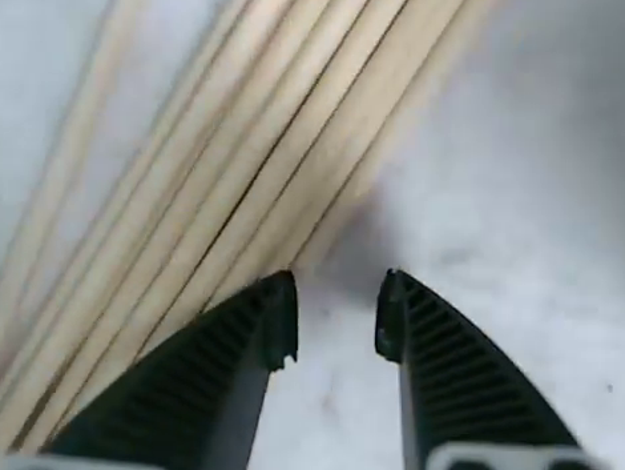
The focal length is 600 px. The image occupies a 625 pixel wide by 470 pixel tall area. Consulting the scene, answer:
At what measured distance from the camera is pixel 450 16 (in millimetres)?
121

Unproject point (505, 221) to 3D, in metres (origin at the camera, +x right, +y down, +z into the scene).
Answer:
(0.042, -0.003, 0.131)

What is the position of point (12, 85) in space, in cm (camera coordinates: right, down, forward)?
(-6.6, -3.3, 13.3)

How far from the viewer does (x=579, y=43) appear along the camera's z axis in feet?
0.395

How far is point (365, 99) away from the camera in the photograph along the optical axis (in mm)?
128

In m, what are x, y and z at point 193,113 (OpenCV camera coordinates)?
(-0.026, -0.027, 0.131)

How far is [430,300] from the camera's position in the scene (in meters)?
0.117

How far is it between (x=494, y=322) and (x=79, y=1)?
11.5 centimetres

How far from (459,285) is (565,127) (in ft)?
0.134

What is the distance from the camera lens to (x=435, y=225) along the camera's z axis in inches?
5.25

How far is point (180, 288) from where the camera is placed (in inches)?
5.63

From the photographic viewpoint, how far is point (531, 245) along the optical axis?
5.20 inches

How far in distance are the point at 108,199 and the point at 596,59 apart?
4.30 inches

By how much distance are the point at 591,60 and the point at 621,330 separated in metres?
0.059

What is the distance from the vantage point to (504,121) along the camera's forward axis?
0.413 feet

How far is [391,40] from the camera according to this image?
0.407 feet

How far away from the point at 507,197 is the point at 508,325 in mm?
29

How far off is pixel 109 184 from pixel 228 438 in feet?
0.222
